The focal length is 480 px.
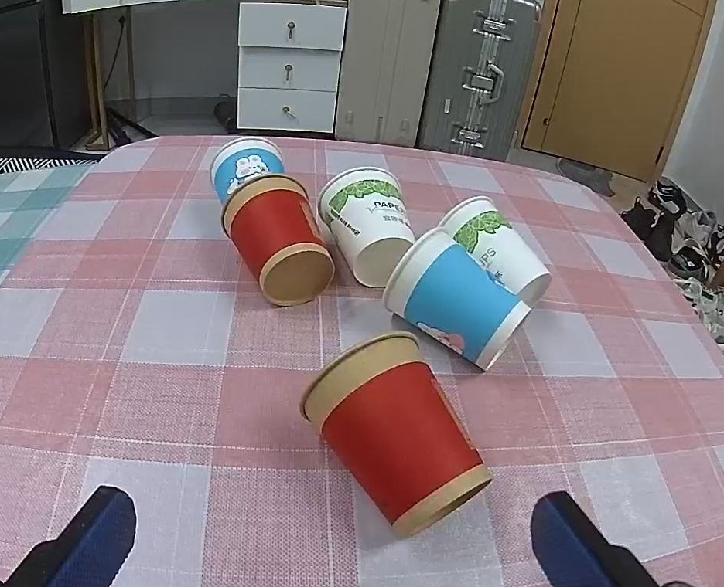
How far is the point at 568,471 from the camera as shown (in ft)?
1.03

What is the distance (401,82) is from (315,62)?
1.142ft

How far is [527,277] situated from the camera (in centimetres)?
40.1

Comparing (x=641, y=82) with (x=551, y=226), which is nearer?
(x=551, y=226)

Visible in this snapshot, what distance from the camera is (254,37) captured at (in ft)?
5.43

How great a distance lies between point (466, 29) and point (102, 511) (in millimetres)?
1940

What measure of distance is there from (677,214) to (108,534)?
119.39 inches

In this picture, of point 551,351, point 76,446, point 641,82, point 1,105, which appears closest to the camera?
point 76,446

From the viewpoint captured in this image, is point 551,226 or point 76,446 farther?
point 551,226

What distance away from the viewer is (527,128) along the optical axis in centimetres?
282.7

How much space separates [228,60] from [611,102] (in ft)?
7.71

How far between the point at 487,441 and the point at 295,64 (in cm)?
180.3

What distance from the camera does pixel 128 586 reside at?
0.20 m

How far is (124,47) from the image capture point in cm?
213.7

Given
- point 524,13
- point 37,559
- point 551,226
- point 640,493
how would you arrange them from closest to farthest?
point 37,559, point 640,493, point 551,226, point 524,13

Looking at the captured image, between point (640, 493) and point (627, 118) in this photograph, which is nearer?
point (640, 493)

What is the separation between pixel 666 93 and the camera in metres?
2.55

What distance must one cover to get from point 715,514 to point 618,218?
540 mm

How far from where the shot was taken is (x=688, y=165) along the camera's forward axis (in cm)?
270.2

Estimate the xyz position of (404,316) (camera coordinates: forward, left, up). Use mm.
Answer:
(388, -34, -18)

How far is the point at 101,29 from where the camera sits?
2010 mm

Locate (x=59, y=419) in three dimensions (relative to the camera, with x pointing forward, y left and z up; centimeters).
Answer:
(28.0, 21.5, -8.4)

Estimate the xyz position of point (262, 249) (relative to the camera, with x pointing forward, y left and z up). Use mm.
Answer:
(386, 81, 37)
